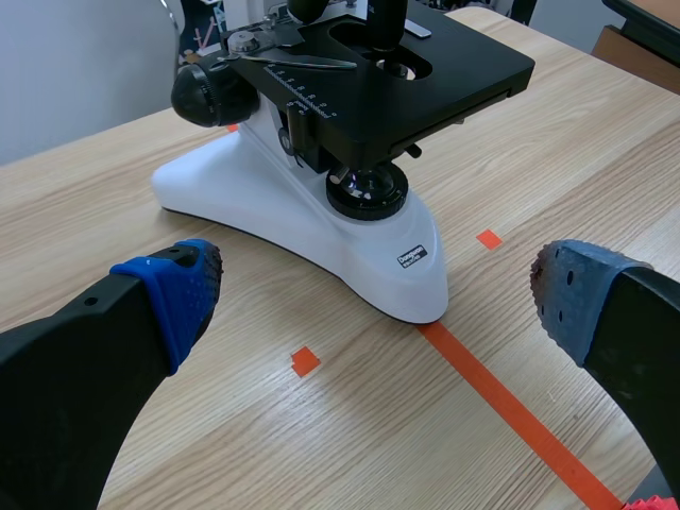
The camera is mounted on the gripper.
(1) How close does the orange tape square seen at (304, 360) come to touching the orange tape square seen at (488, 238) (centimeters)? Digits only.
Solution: 19.7
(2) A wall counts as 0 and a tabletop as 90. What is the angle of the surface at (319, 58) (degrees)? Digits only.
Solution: 88
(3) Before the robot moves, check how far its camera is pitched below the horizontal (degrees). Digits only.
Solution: 51
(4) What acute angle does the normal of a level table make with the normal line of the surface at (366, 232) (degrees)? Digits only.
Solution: 31
